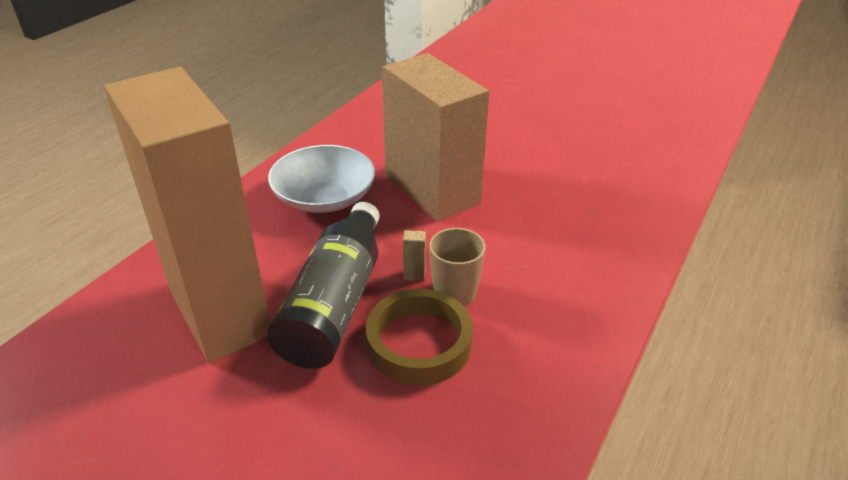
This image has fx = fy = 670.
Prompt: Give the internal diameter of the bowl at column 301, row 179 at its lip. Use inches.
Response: 4.6 in.

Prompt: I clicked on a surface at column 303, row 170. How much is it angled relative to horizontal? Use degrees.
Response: 40 deg.

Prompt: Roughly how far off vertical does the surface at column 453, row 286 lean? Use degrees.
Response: 5 deg.

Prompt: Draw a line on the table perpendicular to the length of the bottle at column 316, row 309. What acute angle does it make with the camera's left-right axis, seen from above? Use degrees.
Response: 13 deg.

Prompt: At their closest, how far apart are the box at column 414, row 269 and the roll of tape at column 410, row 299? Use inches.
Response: 1.4 in.

